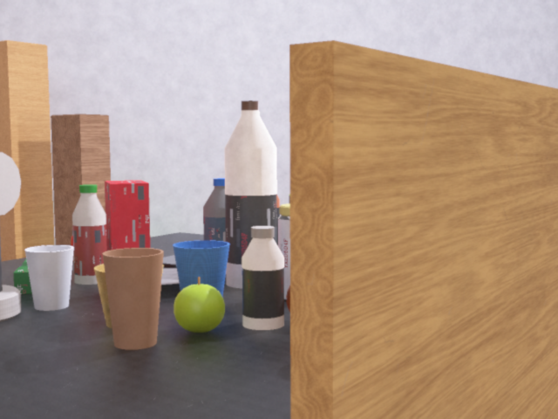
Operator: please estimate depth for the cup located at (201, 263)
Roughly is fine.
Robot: 1053 mm.
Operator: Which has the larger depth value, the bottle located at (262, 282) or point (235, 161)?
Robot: Point (235, 161).
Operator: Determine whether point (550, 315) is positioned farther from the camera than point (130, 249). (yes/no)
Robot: No.
